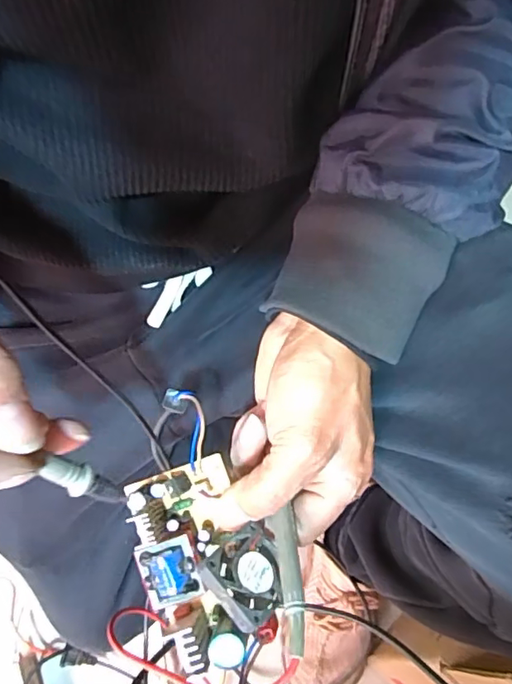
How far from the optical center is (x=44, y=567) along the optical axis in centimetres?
46.0

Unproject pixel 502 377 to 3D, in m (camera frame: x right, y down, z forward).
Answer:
(0.120, 0.017, 0.268)

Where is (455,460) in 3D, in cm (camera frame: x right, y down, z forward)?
(10.0, 6.0, 27.1)

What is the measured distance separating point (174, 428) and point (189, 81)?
0.22 m

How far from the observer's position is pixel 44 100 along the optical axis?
0.892ft

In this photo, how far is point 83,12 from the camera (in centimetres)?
22.1

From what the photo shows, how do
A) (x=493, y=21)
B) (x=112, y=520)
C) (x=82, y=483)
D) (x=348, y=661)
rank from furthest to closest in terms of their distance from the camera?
(x=348, y=661) > (x=112, y=520) > (x=493, y=21) > (x=82, y=483)

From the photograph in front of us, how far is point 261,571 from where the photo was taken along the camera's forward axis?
26.3cm

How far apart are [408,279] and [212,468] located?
0.14 metres

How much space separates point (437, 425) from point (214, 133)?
18.7 cm

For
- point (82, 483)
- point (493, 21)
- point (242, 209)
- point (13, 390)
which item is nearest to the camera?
point (13, 390)

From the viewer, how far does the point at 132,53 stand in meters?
0.25

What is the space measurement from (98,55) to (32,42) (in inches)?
1.06

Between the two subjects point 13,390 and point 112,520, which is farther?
point 112,520

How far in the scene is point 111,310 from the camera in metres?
0.40

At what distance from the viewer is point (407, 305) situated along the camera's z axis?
291 millimetres

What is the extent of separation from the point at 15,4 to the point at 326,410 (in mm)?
204

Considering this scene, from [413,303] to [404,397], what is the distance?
52mm

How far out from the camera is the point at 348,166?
0.28 metres

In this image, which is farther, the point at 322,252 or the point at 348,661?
the point at 348,661

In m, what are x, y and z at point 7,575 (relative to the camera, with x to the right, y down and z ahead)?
(-0.315, 0.295, 0.677)

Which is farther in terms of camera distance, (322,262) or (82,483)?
(322,262)

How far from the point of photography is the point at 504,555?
258mm
